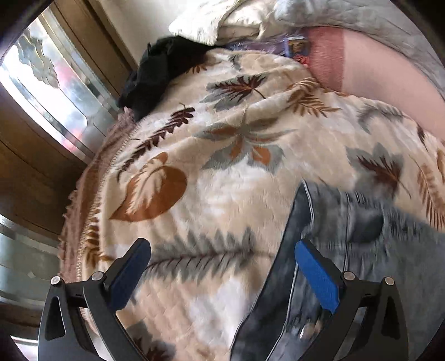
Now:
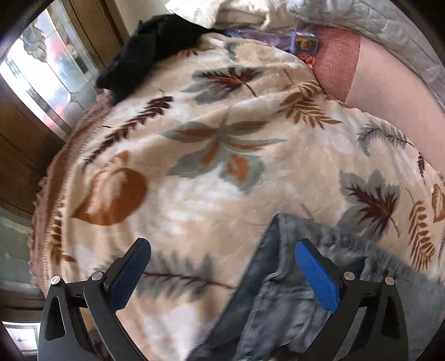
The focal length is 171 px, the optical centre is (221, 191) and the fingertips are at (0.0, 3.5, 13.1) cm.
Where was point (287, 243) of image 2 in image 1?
[313, 202]
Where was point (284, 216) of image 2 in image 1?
[307, 183]
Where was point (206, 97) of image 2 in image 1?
[223, 104]
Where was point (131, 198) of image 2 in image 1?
[172, 191]
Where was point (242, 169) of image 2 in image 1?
[265, 156]
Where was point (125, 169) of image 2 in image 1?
[164, 167]
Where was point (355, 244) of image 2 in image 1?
[371, 204]
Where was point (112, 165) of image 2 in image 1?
[150, 166]
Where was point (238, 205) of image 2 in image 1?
[267, 183]
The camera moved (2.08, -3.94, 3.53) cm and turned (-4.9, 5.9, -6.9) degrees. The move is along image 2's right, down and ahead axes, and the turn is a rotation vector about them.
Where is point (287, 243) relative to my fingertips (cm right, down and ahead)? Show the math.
In image 1: (313, 202)
Lens distortion: large, but it has little effect on this depth
Without the rotation = (313, 202) rotated by (4.9, -5.9, 6.9) degrees = (290, 197)
Shift in y = 197 − 243 = -46 px
Pixels from centre = 197 − 191 = 6 px
Depth = (focal length × move down − pixels from centre × move ahead) / shift = (171 × (-3.94) − 6 × 3.53) / (-46) = (-673.74 − 21.18) / (-46) = -694.92 / (-46) = 15.1 cm
Right of the camera ≈ 6.4 cm
Down from the camera ≈ 5.0 cm
Offset = (right, down, depth) − fingertips = (6.4, 5.0, 15.1) − (0.0, 3.5, 13.1) = (6.4, 1.5, 2.0) cm
Is that point where the fingertips would close? no
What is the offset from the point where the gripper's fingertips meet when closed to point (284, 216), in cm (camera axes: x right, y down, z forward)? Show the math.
In image 1: (307, 183)
Lens distortion: small
Without the rotation = (307, 183) rotated by (4.9, -5.9, 6.9) degrees = (288, 178)
Shift in y = 178 − 216 = -38 px
Pixels from centre = 178 − 191 = -13 px
Depth = (focal length × move down − pixels from centre × move ahead) / shift = (171 × (-3.94) − (-13) × 3.53) / (-38) = (-673.74 − (-45.89)) / (-38) = -627.85 / (-38) = 16.5 cm
Right of the camera ≈ 6.4 cm
Down from the camera ≈ 2.6 cm
Offset = (right, down, depth) − fingertips = (6.4, 2.6, 16.5) − (0.0, 3.5, 13.1) = (6.4, -0.9, 3.4) cm
Is that point where the fingertips would close? no
